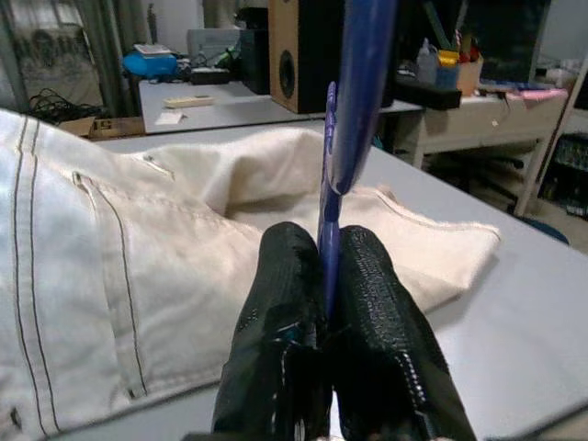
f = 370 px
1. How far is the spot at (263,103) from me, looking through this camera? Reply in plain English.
In camera coordinates, the spot at (263,103) has a depth of 97.1 cm.
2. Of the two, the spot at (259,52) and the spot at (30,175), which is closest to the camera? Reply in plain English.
Between the spot at (259,52) and the spot at (30,175), the one more in the foreground is the spot at (30,175).
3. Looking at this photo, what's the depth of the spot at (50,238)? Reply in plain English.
Seen from the camera, the spot at (50,238) lies at a depth of 18.7 cm.
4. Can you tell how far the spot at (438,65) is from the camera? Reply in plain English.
Measured from the camera, the spot at (438,65) is 98.0 cm away.
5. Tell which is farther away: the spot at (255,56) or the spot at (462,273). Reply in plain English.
Of the spot at (255,56) and the spot at (462,273), the one farther from the camera is the spot at (255,56).
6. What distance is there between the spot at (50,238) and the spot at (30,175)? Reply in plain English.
The actual distance between the spot at (50,238) and the spot at (30,175) is close to 3.5 cm.
